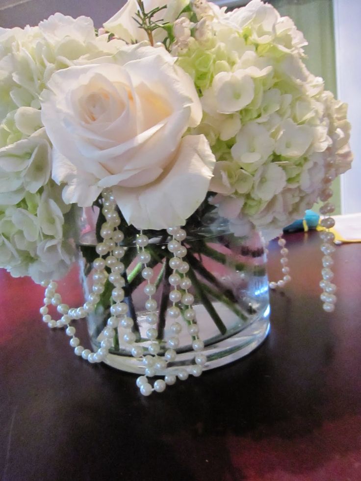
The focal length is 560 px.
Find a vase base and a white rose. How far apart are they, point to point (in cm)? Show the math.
Vase base: pixel (210, 351), depth ≈ 39.5 cm
White rose: pixel (130, 137), depth ≈ 29.6 cm
Offset in the image plane ≈ 14.1 cm
Depth offset = 39.5 - 29.6 = 9.9 cm
Total distance = √(offset in the image plane² + depth offset²) = √(14.1² + 9.9²) = 17.2 cm
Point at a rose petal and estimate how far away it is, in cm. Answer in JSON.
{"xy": [171, 189], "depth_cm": 29.9}
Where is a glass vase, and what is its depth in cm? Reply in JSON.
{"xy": [211, 291], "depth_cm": 40.5}
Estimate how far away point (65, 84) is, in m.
0.302
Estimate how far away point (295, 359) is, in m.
0.404
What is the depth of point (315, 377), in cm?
38.1
